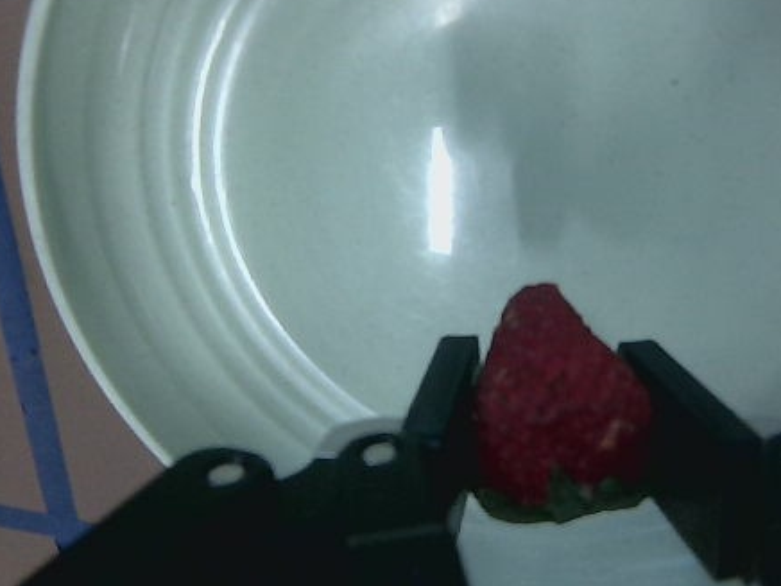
### Where do I need to move, side to side and up and down, to be pointing at the plate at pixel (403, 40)? No need to be exact.
Go 0.03 metres to the left and 0.06 metres up.

### How far does the arm still need to advance before the fingertips are even with the plate? No need to be exact.
The plate is 0.02 metres ahead.

